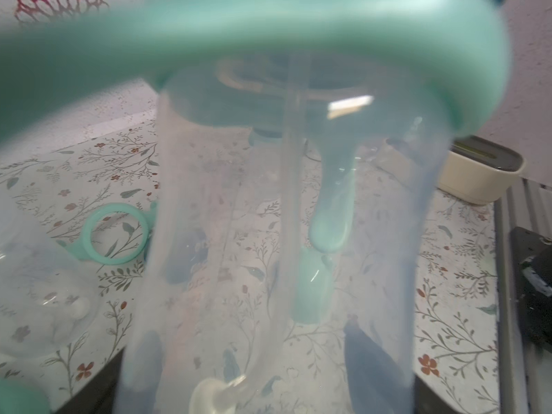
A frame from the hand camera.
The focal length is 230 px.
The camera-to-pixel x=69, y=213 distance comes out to 0.315 meters.
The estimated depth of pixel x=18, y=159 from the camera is 0.402 meters.
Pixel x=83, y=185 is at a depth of 0.358 meters.
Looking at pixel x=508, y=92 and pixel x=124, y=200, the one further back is pixel x=508, y=92.
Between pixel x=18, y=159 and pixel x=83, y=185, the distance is 0.183 meters.
